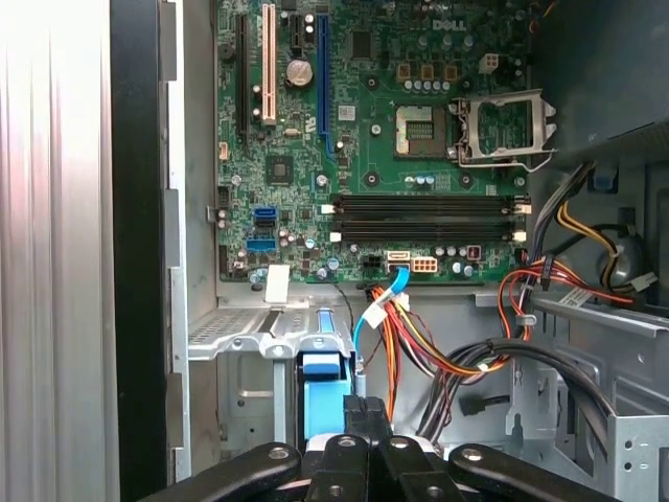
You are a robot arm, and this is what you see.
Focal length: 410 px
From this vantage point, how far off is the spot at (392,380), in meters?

0.284

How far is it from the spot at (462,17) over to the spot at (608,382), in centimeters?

28.2

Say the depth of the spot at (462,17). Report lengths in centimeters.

32.3

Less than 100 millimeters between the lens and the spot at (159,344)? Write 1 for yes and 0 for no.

0

